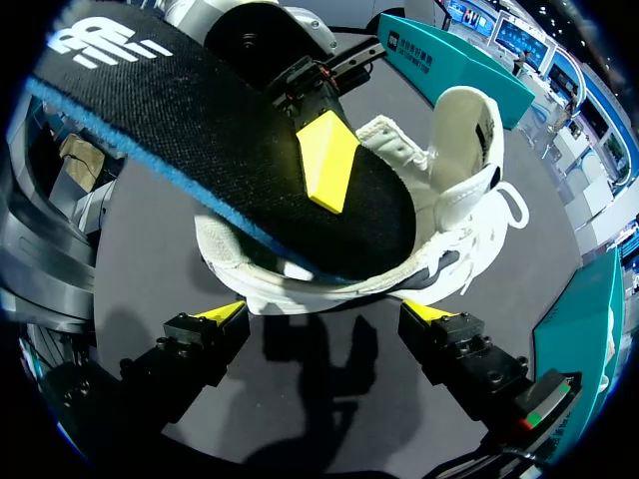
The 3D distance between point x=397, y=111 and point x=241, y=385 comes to 435 mm.
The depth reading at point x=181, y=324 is 61 mm.
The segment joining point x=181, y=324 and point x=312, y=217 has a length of 67 mm.
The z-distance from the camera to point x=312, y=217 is 76 mm.
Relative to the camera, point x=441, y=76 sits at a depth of 272 mm.
